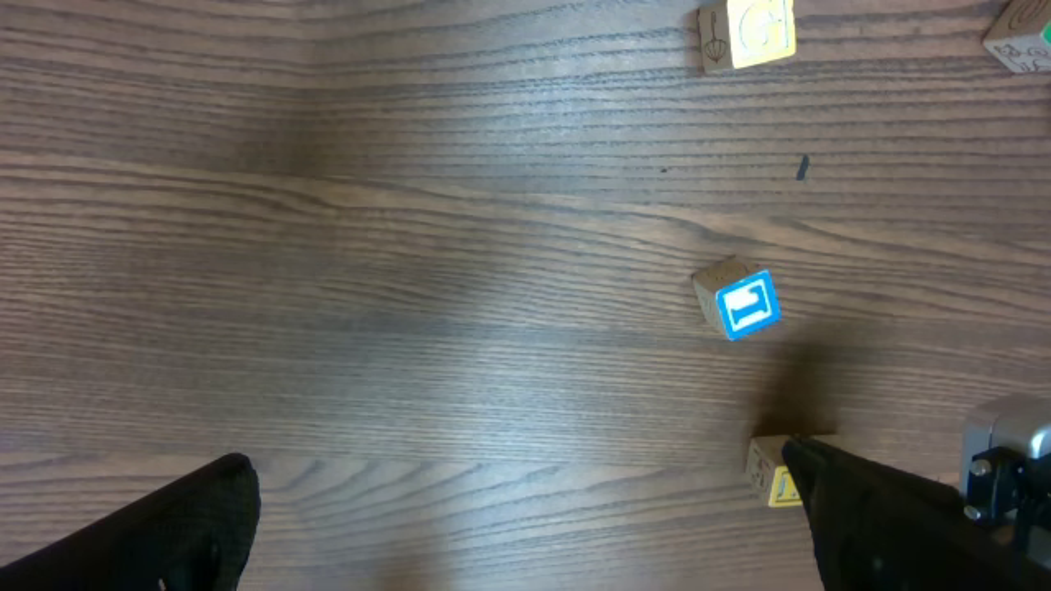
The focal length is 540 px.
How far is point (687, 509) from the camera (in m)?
0.354
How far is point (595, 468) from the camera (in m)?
0.334
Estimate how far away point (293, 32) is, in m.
0.239
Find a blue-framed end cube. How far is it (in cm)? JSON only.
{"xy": [746, 301], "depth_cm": 27.5}
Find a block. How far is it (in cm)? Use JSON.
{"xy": [746, 27], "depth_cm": 23.2}
